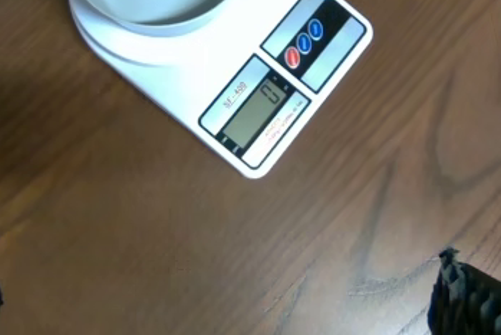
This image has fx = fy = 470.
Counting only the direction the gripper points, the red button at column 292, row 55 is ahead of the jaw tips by 265 millimeters.
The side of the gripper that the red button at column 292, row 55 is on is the right.
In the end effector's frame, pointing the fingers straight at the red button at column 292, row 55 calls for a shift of 56 millimeters right and 37 millimeters down.
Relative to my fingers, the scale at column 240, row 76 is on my right.
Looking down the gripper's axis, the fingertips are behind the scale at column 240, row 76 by 251 millimeters.
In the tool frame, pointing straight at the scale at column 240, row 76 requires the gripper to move down.
